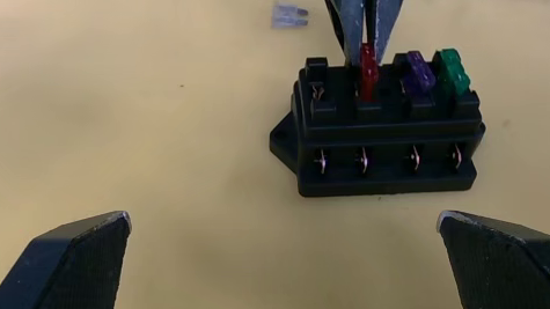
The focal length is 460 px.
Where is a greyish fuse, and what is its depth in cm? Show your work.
Pixel: (288, 16)
Edges: (272, 15), (307, 15)
Span in pixels = 307 − 272 = 35 px
Physical span ≈ 1.7 cm
Distance = focal length × physical span / span in pixels = 460 × 1.7 / 35 = 22.3 cm
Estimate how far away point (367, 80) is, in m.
0.150
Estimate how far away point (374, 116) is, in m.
0.148
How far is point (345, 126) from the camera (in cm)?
14.8
